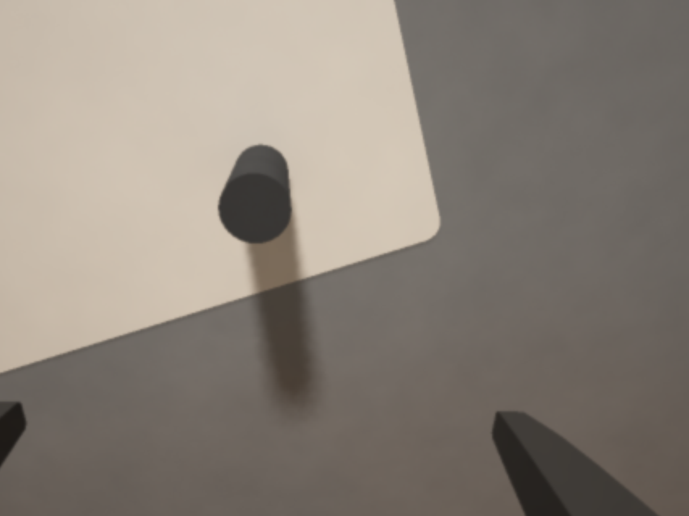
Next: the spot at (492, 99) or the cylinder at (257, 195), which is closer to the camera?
the cylinder at (257, 195)
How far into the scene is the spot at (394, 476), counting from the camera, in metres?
roughly 0.34m
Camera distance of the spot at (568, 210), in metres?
roughly 0.27m
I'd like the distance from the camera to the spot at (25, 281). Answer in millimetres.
roughly 240mm
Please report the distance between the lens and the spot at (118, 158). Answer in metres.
roughly 0.22m
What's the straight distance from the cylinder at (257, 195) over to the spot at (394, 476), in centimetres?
roughly 26cm
